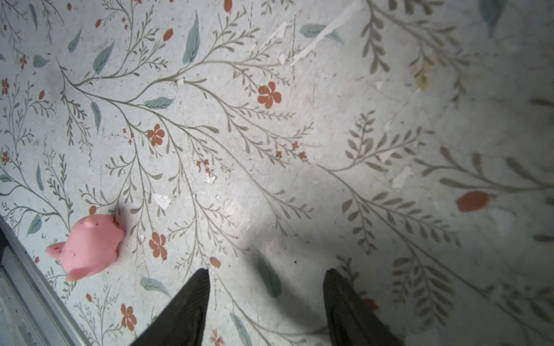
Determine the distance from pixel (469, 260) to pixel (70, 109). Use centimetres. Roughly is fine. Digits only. 29
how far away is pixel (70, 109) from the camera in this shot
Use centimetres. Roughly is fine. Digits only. 18
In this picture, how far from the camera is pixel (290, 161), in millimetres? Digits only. 106
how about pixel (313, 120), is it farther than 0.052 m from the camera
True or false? true
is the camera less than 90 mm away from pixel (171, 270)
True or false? false
